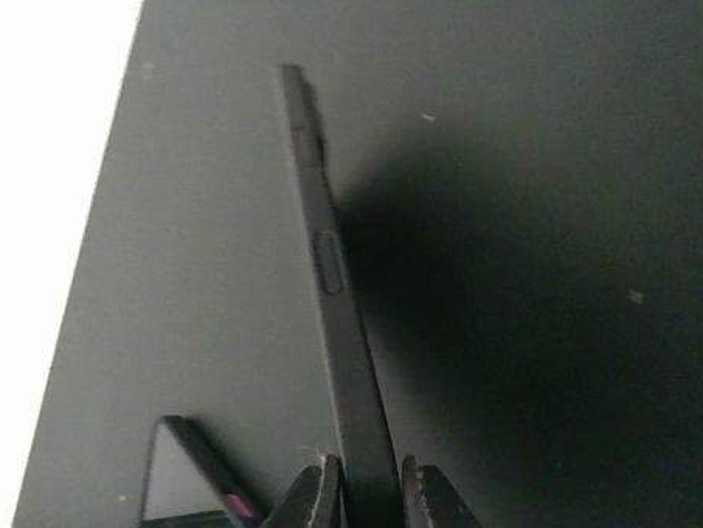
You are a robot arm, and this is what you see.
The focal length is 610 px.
| the surface at <641, 159> vs the surface at <100, 225> closest | The surface at <641, 159> |
| the surface at <295, 465> observed depth | 8.5 inches |
| the surface at <25, 274> or the surface at <421, 404> farther away | The surface at <25, 274> |
| est. distance the surface at <25, 274> to the surface at <295, 465> | 18.2 inches |
| the surface at <171, 390> depth from viewpoint | 13.0 inches |
| the surface at <107, 216> depth (from camera) | 19.4 inches |
| the surface at <641, 159> to the surface at <107, 216> straight line | 17.7 inches |
